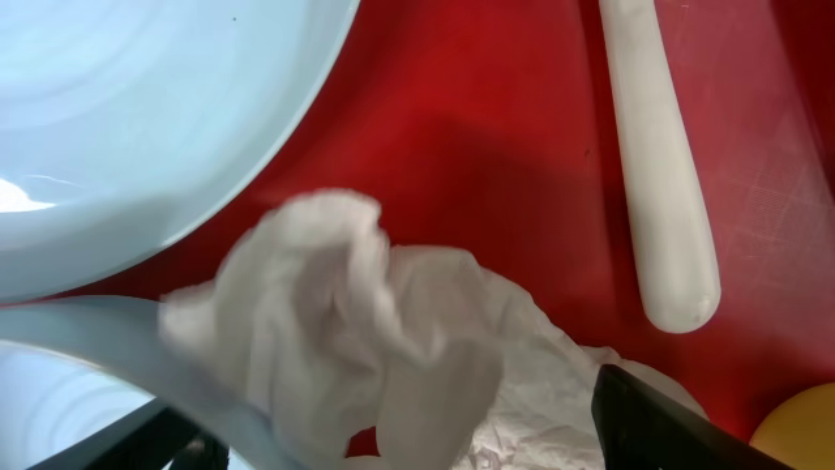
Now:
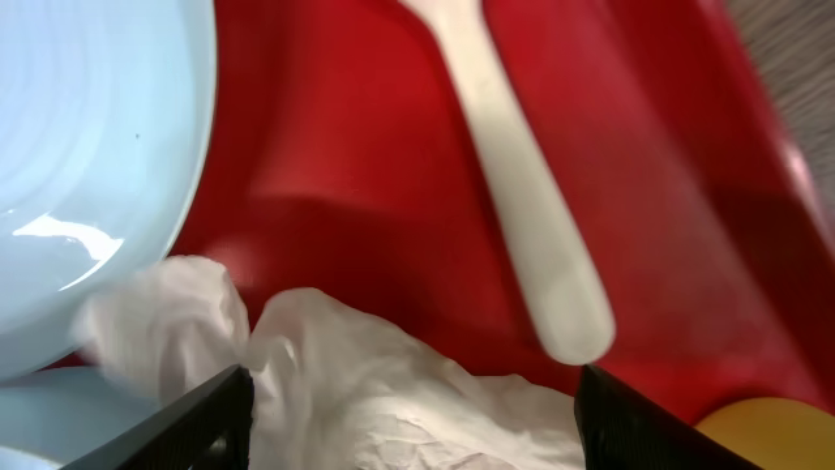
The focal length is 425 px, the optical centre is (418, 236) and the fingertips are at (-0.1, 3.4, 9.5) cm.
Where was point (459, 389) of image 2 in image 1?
[564, 354]
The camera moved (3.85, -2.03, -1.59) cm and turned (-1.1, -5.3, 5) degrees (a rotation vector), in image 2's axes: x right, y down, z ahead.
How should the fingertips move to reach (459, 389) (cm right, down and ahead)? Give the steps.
Same point in image 1: (564, 354)
Lens distortion: small
Corrected for the turn = (564, 354) rotated by (1.1, 5.3, -5) degrees = (619, 334)
Disparity in x = 619 − 459 = 160 px
Pixels from centre = 619 − 418 = 201 px
Depth = (focal length × move right − pixels from centre × move ahead) ÷ disparity = (425 × 3.85 − 201 × (-1.59)) ÷ 160 = (1636.25 − (-319.59)) ÷ 160 = 1955.84 ÷ 160 = 12.2 cm
Right of the camera = (x − centre x) × depth ÷ focal length = (459 − 418) × 12.2 ÷ 425 = 1.2 cm
Down from the camera = (y − centre y) × depth ÷ focal length = (389 − 236) × 12.2 ÷ 425 = 4.4 cm
Offset = (right, down, depth) − fingertips = (1.2, 4.4, 12.2) − (-0.1, 3.4, 9.5) = (1.3, 1.0, 2.7) cm
Between the fingers? no
